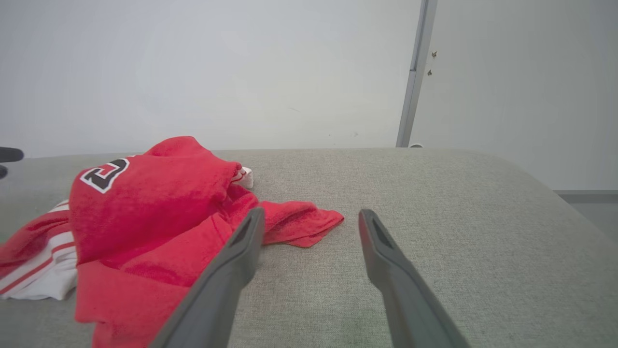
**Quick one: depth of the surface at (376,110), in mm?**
Roughly 550 millimetres from the viewpoint.

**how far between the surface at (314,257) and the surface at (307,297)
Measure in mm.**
Around 35 millimetres, point to point.

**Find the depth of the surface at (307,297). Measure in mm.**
It's about 183 millimetres away.

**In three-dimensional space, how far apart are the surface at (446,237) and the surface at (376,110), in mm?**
Estimated: 386 millimetres.

